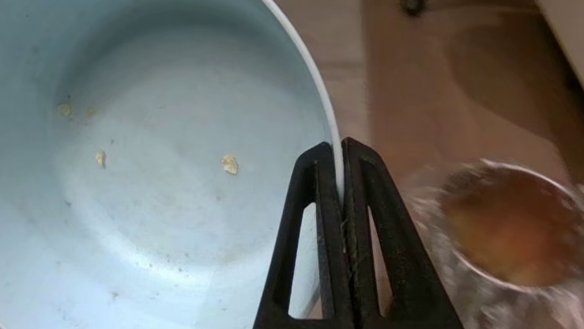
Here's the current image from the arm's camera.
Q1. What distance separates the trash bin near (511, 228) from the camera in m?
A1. 0.73

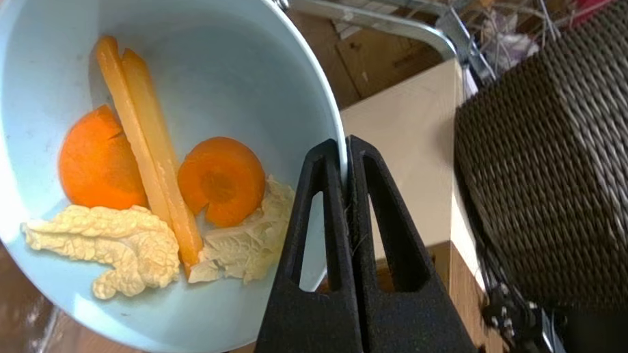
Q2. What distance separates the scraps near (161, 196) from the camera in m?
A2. 0.17

